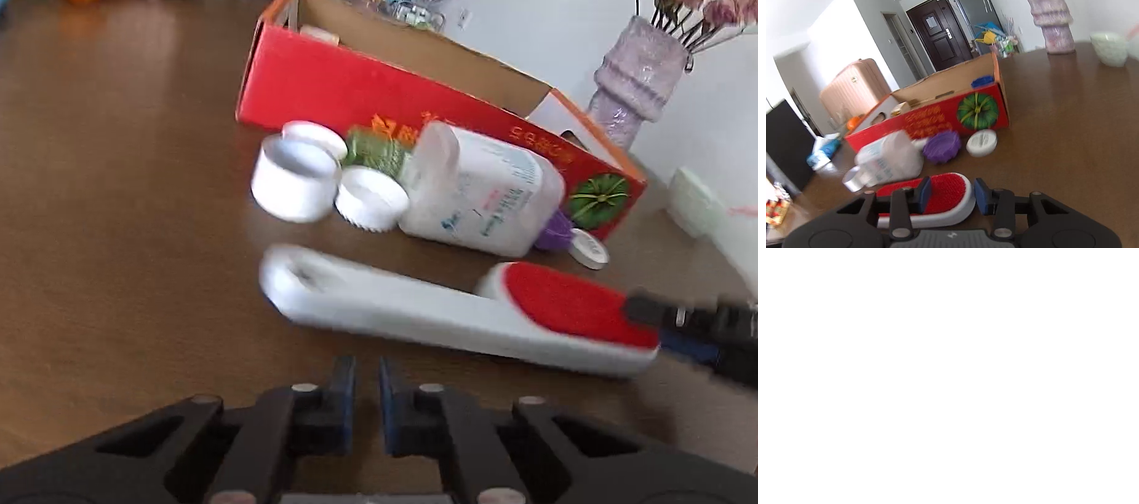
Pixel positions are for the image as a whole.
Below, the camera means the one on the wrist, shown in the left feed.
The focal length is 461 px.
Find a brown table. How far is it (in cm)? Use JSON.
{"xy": [64, 214], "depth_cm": 17.0}
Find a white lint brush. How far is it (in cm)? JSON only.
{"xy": [433, 313], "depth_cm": 17.6}
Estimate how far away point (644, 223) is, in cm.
47.4
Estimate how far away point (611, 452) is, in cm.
7.2
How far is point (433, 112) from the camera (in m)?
0.281
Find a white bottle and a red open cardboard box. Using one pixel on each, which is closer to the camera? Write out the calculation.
White bottle: at (489, 195), depth ≈ 23.6 cm
Red open cardboard box: at (372, 91), depth ≈ 27.1 cm
Comparison: 23.6 < 27.1
Answer: white bottle
